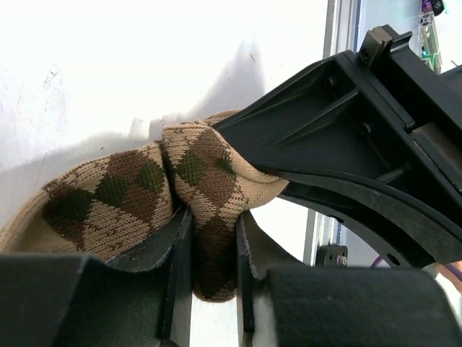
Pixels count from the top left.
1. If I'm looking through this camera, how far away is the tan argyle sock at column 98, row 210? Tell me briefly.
The tan argyle sock at column 98, row 210 sits about 0.109 m away.
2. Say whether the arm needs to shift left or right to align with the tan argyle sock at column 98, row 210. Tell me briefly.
I'm going with left.
